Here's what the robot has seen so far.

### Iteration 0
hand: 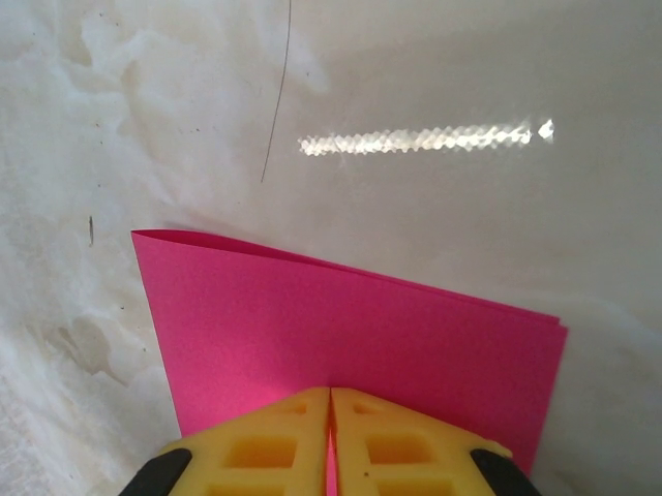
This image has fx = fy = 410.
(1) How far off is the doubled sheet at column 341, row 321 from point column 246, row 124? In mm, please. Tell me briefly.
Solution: Just about 44 mm.

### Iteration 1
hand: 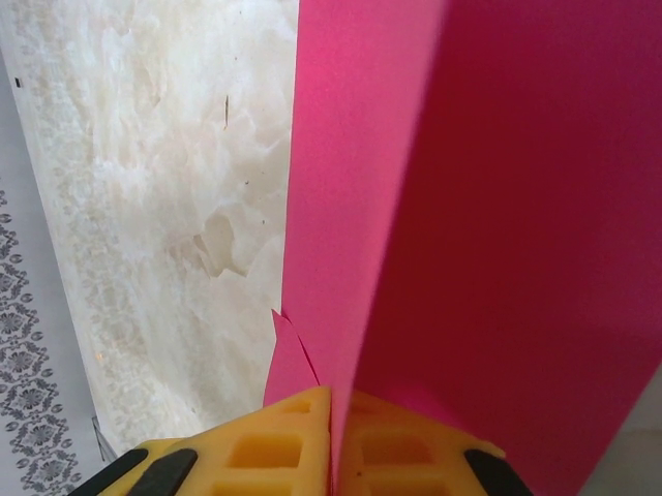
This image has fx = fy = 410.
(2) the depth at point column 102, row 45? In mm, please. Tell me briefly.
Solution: Depth: 224 mm.
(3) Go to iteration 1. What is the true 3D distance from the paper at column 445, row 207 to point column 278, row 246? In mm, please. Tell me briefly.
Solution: Close to 72 mm.
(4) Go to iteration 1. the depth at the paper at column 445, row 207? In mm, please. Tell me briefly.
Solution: About 78 mm from the camera.
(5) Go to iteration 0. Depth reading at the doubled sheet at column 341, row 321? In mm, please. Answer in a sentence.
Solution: The camera is 82 mm from the doubled sheet at column 341, row 321.
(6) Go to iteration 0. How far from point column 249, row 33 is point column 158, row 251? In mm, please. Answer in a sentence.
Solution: It's about 60 mm.
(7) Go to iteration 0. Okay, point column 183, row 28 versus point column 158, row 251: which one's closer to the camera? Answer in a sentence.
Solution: That would be point column 183, row 28.
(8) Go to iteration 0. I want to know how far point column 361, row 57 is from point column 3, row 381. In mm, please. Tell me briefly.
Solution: Close to 287 mm.
